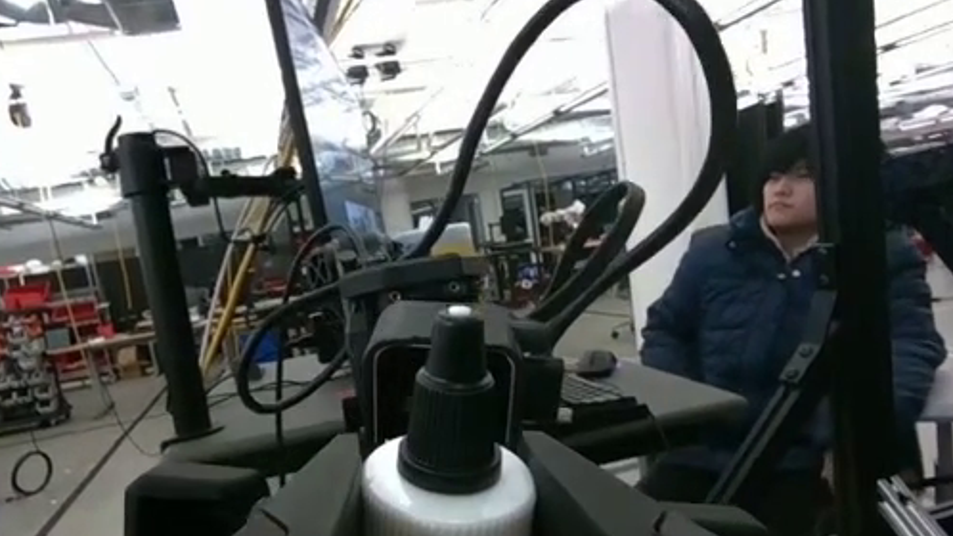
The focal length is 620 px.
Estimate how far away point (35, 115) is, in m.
4.39
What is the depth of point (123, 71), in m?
4.23
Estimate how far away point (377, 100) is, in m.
4.74
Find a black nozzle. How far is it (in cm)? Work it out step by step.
Position in the image: (450, 450)
Edges: (448, 309), (448, 492)
Size in the image = 492 − 309 = 183 px
Physical size ≈ 2.6 cm
Depth = focal length × physical size ÷ size in the image = 620 × 2.6 ÷ 183 = 8.8 cm
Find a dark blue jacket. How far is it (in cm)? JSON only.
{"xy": [726, 316], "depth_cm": 122.3}
